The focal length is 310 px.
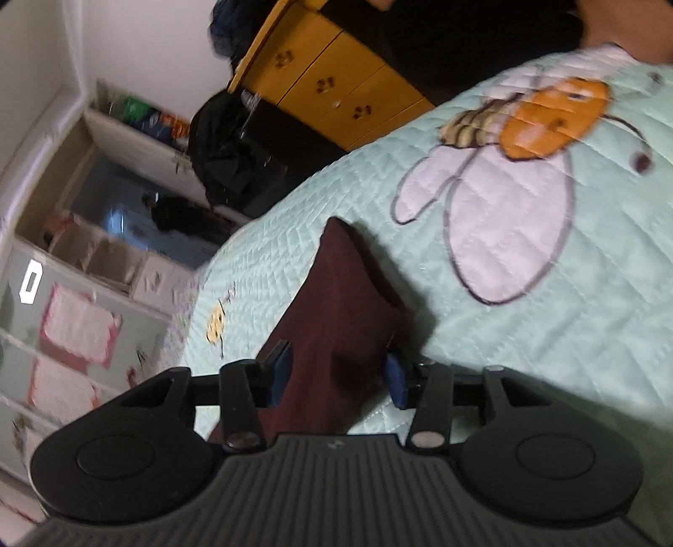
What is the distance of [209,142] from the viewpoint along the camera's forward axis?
1.448 meters

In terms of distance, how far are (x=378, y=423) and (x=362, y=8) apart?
946 millimetres

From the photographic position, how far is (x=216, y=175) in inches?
57.94

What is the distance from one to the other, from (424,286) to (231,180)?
1.487m

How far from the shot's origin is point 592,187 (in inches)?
3.33

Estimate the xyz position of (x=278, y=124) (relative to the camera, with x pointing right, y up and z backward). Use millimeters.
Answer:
(-205, 535, -1016)

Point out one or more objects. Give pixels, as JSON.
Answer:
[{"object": "sleeve", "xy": [337, 320]}]

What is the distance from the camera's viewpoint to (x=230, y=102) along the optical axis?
1367mm

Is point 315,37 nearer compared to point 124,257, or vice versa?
point 315,37

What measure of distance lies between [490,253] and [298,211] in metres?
0.255

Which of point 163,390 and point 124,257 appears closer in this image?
point 163,390

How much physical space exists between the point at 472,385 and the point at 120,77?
8.868 feet

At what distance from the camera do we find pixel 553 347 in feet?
0.273

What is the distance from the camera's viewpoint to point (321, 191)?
0.315 metres

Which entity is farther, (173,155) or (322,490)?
(173,155)

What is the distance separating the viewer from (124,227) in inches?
107.29

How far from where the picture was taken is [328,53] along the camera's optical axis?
72.7 cm

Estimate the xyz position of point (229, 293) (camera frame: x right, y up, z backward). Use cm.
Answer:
(-16.6, -3.0, -46.7)
